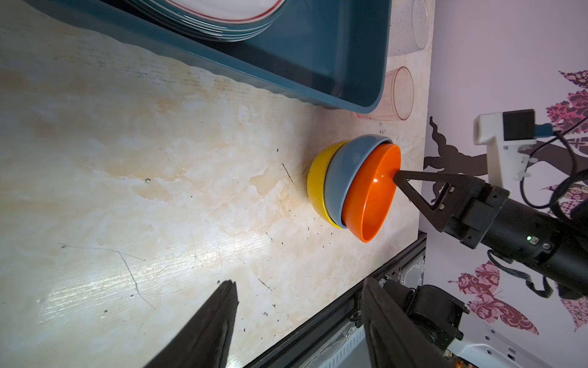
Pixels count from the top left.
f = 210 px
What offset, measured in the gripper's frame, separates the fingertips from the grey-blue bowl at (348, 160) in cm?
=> 5.8 cm right, 0.3 cm up and 14.1 cm forward
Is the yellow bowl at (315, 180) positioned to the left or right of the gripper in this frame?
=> right
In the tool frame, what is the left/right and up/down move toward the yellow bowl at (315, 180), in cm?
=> 2.7 cm right and 3.0 cm down
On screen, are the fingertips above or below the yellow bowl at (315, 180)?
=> below
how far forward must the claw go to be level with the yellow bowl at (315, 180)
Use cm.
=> about 16.0 cm
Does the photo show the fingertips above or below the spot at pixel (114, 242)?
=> below
